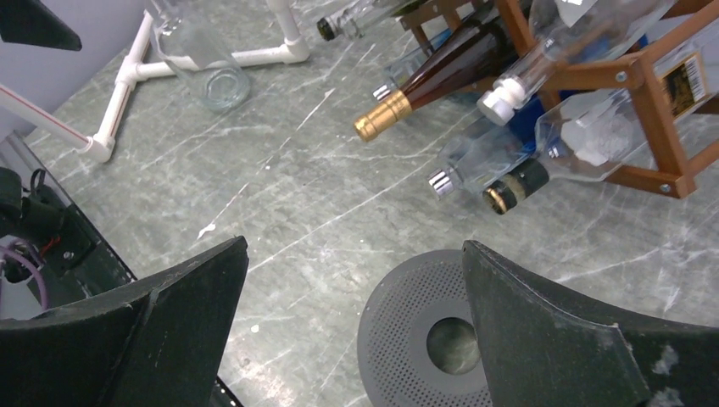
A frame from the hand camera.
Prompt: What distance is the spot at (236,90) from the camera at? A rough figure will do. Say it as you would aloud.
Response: Sixty-five centimetres

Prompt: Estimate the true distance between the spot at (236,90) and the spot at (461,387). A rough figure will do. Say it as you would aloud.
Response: Fifty-eight centimetres

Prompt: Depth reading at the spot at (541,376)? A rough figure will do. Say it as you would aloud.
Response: Eight centimetres

